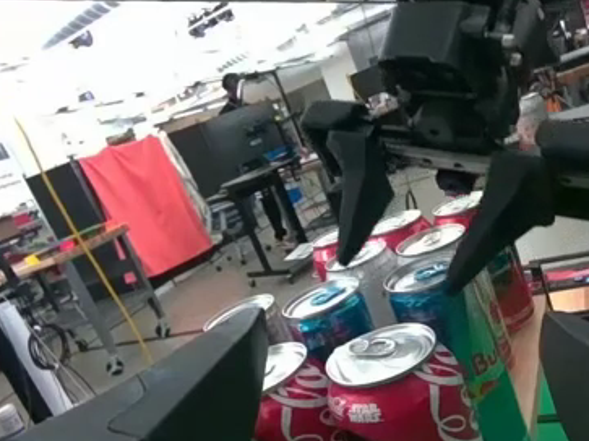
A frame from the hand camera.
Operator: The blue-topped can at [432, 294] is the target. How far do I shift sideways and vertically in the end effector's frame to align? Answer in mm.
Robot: right: 31, then down: 73
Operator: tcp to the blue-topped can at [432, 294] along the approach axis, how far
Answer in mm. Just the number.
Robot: 168
